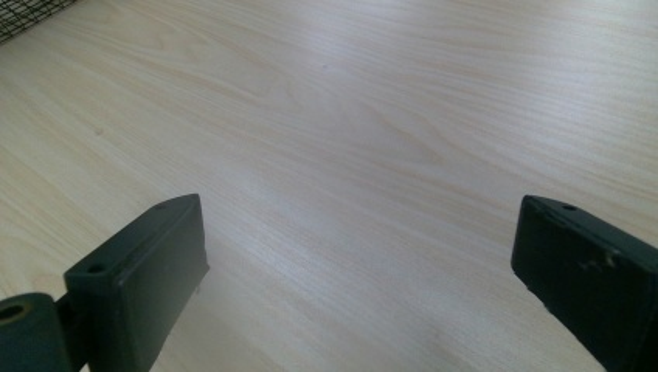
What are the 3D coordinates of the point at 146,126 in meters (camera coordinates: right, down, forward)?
(-0.122, -0.040, 0.225)

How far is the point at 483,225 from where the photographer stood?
0.547 feet

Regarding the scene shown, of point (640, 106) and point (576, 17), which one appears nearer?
point (640, 106)

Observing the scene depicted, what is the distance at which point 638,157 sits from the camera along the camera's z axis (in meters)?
0.181

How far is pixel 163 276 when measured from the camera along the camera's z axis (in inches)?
2.79

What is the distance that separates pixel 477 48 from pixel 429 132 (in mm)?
91

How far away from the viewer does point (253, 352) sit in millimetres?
143

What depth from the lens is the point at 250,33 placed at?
27.6 cm

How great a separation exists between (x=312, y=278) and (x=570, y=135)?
0.167 m

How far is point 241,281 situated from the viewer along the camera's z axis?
0.527ft

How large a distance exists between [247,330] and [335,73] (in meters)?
0.175

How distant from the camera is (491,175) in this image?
18.2 cm

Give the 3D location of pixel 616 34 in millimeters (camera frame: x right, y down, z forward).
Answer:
(205, -107, 238)

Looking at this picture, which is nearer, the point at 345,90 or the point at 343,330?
the point at 343,330

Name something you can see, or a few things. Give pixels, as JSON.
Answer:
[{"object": "basket", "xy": [30, 13]}]

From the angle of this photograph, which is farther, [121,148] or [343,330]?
[121,148]

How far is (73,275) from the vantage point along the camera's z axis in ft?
0.189

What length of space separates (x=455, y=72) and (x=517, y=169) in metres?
0.085
